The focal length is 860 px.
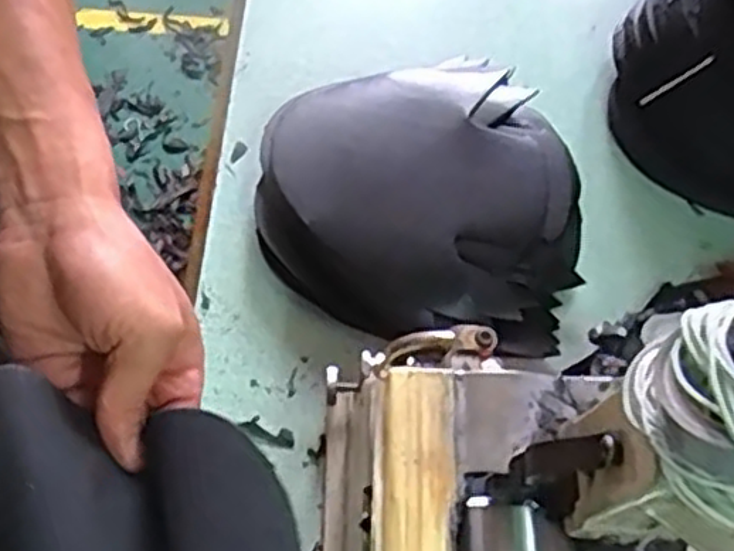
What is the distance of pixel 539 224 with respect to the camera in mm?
599

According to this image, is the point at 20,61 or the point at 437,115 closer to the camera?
the point at 20,61

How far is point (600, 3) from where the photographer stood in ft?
2.417

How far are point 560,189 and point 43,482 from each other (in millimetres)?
422

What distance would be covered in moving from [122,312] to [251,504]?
0.301 ft

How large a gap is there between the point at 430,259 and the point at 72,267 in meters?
0.302

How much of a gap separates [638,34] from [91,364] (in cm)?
49.0

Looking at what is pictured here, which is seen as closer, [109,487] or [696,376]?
[696,376]

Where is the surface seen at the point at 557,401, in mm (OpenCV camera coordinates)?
(100, 66, 462)

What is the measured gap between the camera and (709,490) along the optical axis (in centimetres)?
27.4

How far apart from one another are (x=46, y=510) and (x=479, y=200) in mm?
379

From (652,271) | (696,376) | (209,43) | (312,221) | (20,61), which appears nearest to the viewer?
(696,376)

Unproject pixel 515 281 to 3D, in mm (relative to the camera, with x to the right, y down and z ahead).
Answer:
(102, 3, 599)

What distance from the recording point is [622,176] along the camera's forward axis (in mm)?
687

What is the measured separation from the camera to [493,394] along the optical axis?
1.512ft

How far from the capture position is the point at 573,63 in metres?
0.719

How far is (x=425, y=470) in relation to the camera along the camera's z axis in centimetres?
43.9

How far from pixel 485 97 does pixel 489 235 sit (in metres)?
0.122

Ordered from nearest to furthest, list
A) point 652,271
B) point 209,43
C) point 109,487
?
point 109,487
point 652,271
point 209,43

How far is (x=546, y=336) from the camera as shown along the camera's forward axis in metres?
0.620

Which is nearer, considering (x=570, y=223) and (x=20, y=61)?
(x=20, y=61)

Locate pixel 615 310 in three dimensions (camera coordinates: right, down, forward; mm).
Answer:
(182, 25, 644)

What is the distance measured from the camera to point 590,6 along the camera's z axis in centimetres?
73.8
